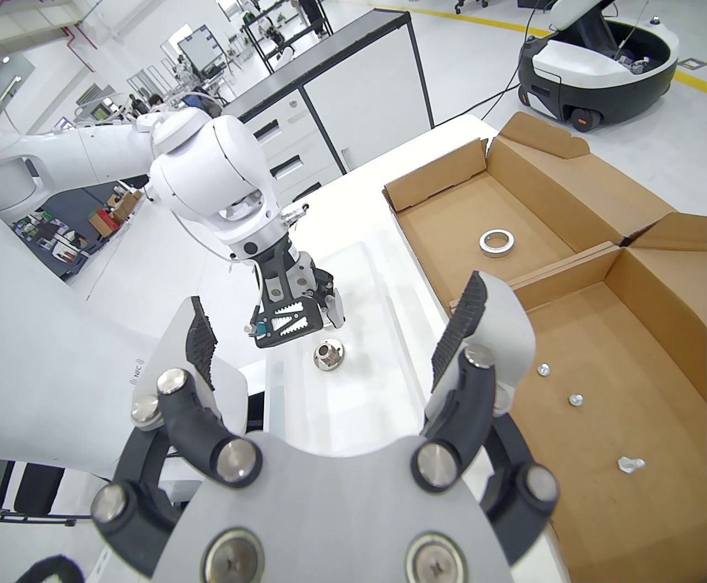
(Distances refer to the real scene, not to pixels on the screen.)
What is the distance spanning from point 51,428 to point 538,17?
400.9cm

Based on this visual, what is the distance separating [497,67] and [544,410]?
110.75 inches

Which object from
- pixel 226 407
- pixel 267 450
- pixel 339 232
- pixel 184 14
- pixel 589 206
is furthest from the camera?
pixel 184 14

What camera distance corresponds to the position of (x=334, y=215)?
2.273 feet

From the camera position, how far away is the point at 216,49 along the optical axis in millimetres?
4058

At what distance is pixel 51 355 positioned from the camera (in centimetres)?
29.5

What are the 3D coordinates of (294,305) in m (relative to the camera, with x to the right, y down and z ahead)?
(-0.044, 0.023, 0.257)

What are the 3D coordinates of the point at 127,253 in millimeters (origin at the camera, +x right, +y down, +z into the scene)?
(-2734, -360, 3378)

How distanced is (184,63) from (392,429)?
6.096m

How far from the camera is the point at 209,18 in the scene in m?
4.177

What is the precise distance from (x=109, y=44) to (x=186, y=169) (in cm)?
691.0

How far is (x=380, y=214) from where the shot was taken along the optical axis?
0.606 m

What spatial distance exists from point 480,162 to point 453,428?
598 mm

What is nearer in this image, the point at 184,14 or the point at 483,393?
the point at 483,393

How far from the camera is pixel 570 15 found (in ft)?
3.714

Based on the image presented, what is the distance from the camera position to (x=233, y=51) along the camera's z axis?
4309 millimetres

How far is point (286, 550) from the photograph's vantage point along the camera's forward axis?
0.043 meters

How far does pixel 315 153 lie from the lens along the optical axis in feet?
3.314

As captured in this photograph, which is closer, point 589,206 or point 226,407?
point 589,206

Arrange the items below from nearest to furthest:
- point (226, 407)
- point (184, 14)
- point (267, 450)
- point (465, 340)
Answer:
point (267, 450)
point (465, 340)
point (226, 407)
point (184, 14)

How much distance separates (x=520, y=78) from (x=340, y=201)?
5.508 feet

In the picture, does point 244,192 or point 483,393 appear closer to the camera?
point 483,393

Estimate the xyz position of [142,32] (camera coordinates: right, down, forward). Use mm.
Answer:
(-3382, -4314, 4211)
